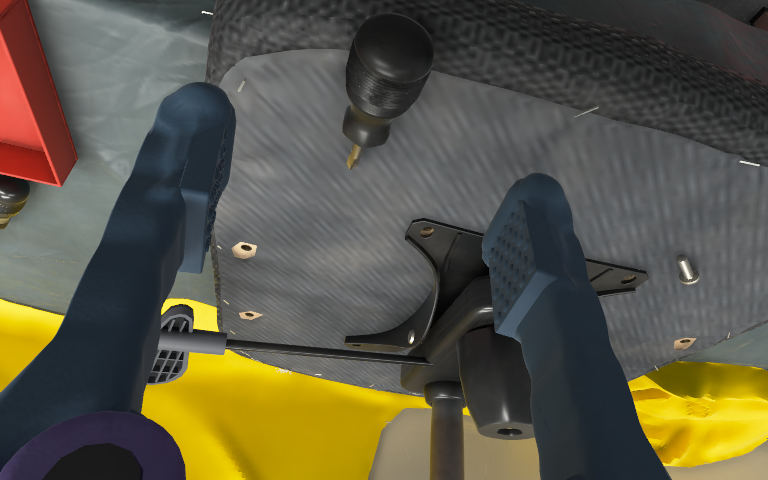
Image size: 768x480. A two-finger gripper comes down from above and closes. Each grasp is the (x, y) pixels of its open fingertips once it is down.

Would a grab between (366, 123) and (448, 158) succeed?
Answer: No

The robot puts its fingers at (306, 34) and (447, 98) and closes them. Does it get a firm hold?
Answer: Yes

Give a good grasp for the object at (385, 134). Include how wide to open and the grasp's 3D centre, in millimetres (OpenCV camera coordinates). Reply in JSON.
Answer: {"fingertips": [[320, 53], [435, 93]], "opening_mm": 54, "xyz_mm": [-2, -74, 222]}

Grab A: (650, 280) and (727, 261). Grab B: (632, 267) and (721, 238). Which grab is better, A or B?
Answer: A

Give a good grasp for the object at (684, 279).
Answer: [[656, 272], [713, 257]]

